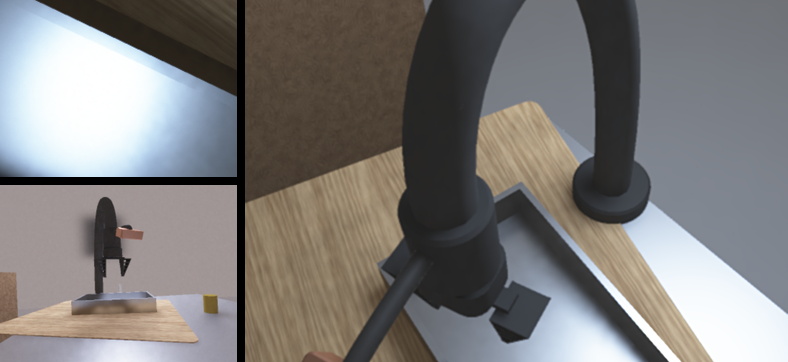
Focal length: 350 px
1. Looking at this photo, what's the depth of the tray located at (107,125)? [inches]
10.5
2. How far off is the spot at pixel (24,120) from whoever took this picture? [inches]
10.7
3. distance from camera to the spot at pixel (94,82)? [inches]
9.9
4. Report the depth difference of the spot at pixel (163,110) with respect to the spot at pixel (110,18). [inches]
1.8
